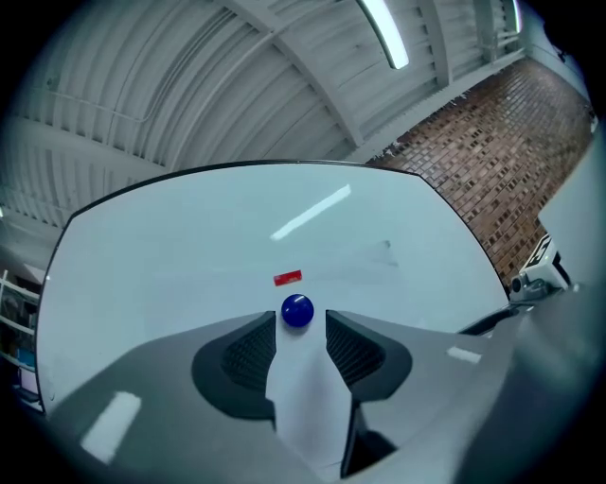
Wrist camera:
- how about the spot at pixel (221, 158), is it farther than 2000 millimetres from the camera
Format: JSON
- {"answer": false}
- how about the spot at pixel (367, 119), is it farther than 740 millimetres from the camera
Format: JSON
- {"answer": true}
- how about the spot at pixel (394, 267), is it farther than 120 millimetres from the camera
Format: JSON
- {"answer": true}
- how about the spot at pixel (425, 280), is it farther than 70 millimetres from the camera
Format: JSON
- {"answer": true}
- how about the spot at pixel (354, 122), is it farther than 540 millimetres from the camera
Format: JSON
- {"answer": true}
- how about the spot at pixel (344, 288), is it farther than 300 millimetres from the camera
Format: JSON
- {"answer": false}
